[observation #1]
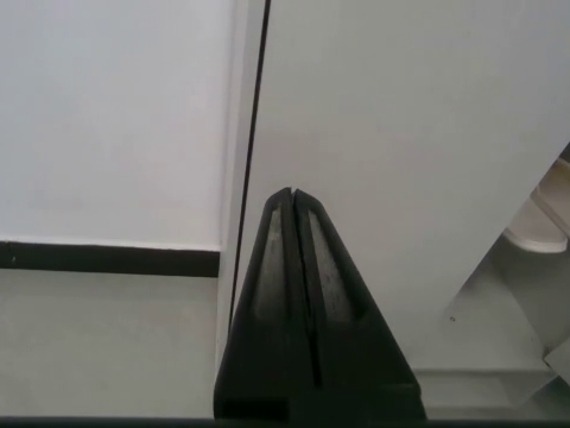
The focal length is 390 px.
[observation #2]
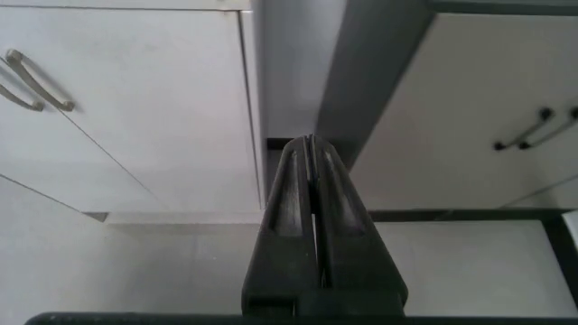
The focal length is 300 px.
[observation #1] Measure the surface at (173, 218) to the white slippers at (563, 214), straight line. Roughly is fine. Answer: About 54 cm apart.
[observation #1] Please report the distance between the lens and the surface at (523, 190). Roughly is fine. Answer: I'd estimate 32 cm.
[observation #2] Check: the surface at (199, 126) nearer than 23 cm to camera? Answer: No
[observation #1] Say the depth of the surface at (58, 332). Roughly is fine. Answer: Its depth is about 61 cm.
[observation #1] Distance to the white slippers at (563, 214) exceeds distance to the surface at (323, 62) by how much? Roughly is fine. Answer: My estimate is 24 cm.
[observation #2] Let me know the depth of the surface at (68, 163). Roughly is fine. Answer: Approximately 63 cm.
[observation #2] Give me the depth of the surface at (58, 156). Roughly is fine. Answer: 60 cm from the camera.
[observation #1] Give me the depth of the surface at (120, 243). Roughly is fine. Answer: Close to 67 cm.
